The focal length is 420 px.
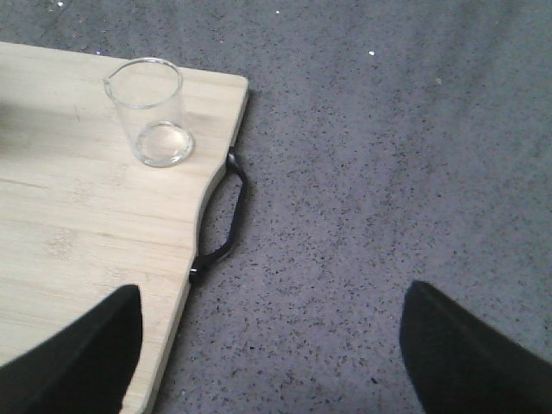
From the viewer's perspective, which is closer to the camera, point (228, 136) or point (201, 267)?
point (201, 267)

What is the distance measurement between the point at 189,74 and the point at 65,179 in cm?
14.1

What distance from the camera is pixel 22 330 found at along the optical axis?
0.758ft

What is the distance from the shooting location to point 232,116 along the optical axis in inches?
13.51

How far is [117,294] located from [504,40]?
1.633 feet

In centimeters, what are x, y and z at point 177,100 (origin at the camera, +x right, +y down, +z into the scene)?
(-6.6, -6.3, 27.4)

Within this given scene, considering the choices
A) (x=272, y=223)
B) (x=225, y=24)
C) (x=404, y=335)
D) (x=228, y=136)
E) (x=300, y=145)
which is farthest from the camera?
(x=225, y=24)

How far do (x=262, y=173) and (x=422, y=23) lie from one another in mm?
284

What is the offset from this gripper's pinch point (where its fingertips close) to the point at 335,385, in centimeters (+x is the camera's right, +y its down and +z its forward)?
(3.1, 7.4, 12.3)

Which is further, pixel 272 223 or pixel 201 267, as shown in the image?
pixel 272 223

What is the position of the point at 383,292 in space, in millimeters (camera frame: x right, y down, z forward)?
(68, 62, 275)

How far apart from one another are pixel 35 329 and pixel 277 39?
1.125 ft

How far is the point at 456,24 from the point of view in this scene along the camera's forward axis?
47.7 cm

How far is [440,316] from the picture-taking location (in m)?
0.094

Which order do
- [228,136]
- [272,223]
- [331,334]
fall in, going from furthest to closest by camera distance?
[228,136]
[272,223]
[331,334]

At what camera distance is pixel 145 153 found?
30.2cm

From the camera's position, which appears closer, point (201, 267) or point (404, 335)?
point (404, 335)

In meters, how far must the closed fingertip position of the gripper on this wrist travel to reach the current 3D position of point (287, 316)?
0.151

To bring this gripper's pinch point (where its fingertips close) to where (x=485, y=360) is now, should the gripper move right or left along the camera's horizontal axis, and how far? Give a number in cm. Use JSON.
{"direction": "right", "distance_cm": 3.7}

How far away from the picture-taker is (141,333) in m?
0.100

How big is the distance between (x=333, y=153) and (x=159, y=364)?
20.8cm

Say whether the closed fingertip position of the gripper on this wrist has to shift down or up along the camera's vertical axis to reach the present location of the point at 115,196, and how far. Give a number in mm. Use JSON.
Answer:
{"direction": "up", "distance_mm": 33}

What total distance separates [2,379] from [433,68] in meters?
0.438

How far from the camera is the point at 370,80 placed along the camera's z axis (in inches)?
16.11

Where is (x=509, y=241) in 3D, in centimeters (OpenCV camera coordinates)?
(16.5, 3.2, 30.5)

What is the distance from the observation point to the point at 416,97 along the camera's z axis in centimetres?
39.8

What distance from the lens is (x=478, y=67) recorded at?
0.431m
